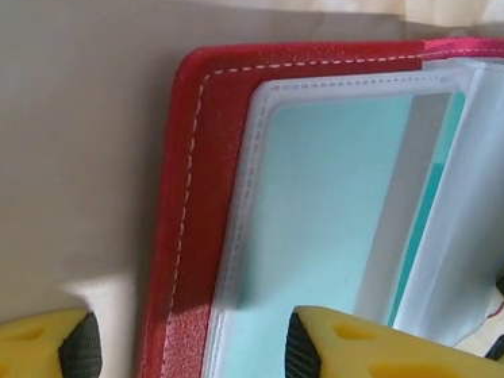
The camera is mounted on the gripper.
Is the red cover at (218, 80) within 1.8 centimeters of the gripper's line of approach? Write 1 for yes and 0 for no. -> 0
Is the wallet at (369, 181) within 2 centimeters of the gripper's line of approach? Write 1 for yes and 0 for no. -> 0
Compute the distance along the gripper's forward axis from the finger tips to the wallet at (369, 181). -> Only counting the approach direction, the wallet at (369, 181) is forward of the fingertip plane by 2.2 centimeters.
